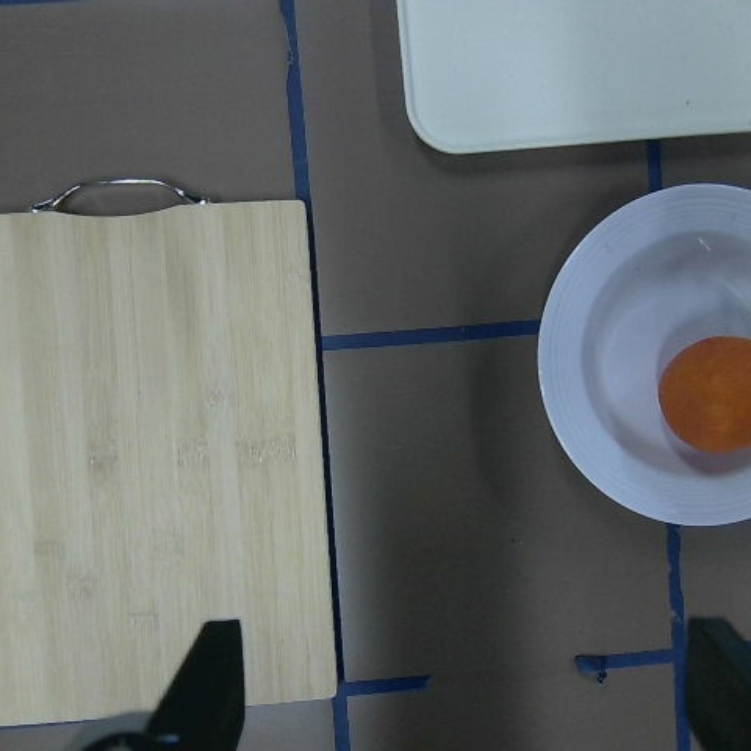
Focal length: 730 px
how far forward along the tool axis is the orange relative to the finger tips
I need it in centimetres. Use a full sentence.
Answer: The along-axis distance from the fingertips to the orange works out to 28.2 centimeters.
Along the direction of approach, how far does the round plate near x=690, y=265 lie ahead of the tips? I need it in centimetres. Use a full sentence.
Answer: To be level with the round plate, the gripper must still advance 34.6 centimeters.
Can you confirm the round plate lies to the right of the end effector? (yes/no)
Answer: Yes
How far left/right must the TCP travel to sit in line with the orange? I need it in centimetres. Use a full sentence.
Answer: The lateral shift required before the jaws line up with the orange is 18.1 centimeters to the right.
